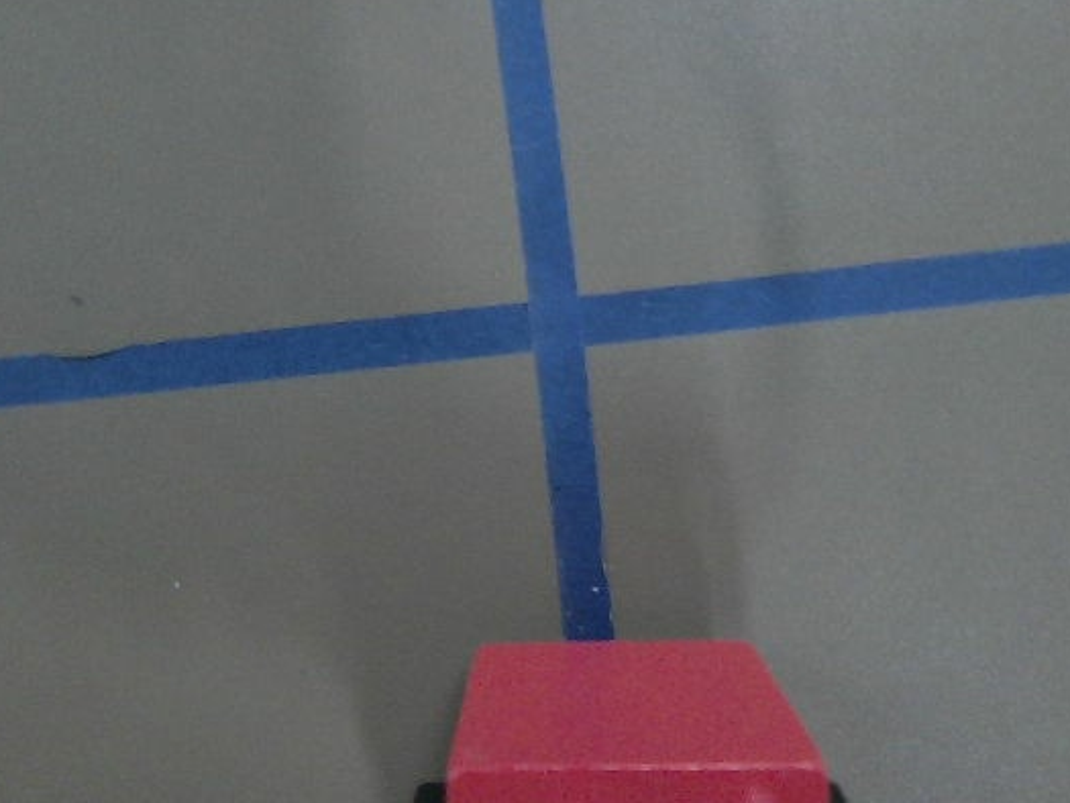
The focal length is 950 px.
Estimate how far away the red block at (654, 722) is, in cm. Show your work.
Real size ≈ 5.1 cm
Opposite edges: (459, 722), (799, 722)
Size in the image = 799 - 459 = 340 px
Depth = focal length * real size / size in the image = 950 * 5.1 / 340 = 14.2 cm
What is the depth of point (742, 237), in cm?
19.2
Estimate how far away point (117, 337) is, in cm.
19.6
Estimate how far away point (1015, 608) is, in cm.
18.8
